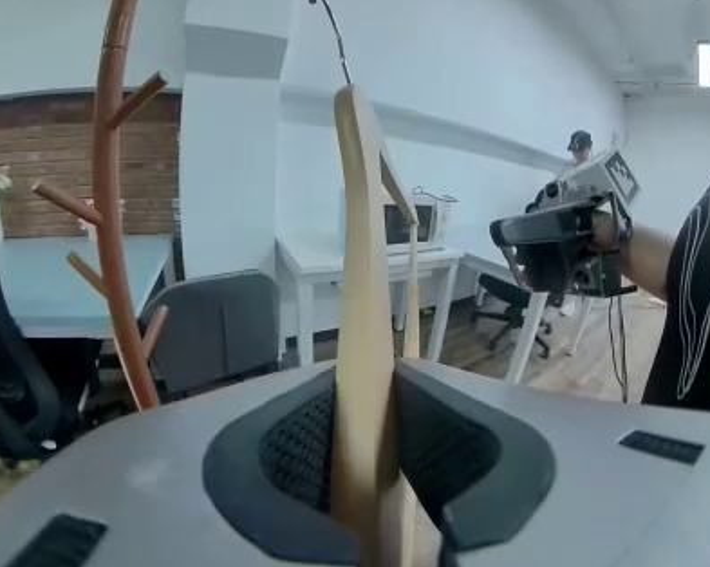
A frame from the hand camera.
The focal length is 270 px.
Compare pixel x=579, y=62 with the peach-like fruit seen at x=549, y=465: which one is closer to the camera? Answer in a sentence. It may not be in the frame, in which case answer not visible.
not visible
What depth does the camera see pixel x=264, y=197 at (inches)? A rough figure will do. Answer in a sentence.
Along the camera's viewing axis, pixel x=264, y=197 is 45 inches out.
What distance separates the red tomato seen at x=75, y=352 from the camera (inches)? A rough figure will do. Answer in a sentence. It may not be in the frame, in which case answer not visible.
not visible
